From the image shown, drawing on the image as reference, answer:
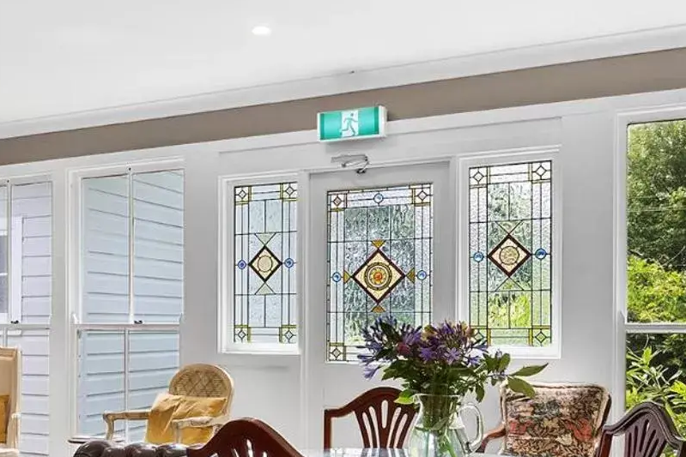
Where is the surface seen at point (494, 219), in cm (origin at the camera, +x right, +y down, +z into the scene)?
(82, -3, 532)

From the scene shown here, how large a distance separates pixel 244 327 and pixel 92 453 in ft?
7.85

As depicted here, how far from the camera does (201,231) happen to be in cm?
590

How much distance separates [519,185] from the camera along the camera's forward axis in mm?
5288

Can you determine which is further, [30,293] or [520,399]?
[30,293]

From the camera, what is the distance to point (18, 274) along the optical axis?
645 cm

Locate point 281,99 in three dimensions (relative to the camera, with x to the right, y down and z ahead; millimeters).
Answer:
(-408, -793, 5807)

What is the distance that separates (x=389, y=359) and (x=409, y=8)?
232 cm

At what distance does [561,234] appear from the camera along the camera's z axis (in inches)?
202

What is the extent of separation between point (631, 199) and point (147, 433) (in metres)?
2.94

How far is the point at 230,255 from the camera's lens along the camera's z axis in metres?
5.88

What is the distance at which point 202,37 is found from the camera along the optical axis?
4.81m

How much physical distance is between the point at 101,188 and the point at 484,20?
2.94 m

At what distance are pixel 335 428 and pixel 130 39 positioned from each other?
2506 millimetres

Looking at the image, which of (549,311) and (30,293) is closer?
(549,311)

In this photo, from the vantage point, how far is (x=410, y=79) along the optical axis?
18.1 feet

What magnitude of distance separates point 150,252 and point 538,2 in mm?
3012

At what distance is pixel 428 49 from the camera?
5232 millimetres

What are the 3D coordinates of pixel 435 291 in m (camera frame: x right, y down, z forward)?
(0.51, 0.38, 5.36)

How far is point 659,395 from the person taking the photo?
496 cm

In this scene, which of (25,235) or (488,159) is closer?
(488,159)
